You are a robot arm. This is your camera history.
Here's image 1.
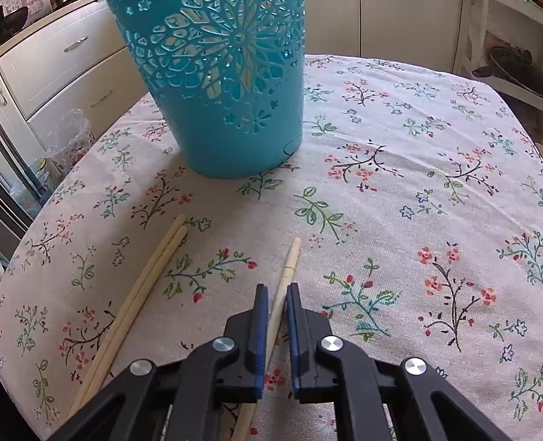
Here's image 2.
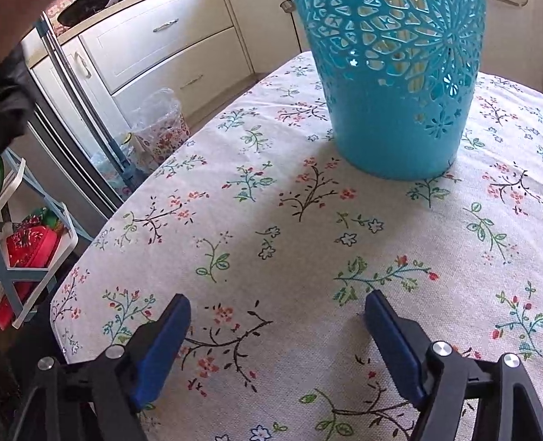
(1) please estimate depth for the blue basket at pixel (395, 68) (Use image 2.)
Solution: 102 mm.
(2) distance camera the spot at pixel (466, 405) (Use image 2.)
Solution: 70 mm.
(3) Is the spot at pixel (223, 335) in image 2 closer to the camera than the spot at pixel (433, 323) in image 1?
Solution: No.
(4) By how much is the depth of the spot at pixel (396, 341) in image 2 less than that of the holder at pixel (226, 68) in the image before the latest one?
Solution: 43 mm.
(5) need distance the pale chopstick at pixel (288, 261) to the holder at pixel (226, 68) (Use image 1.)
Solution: 108 mm.
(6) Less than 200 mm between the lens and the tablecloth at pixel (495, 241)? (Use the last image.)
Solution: Yes.
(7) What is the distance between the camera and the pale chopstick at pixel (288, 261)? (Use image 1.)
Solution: 141 mm.
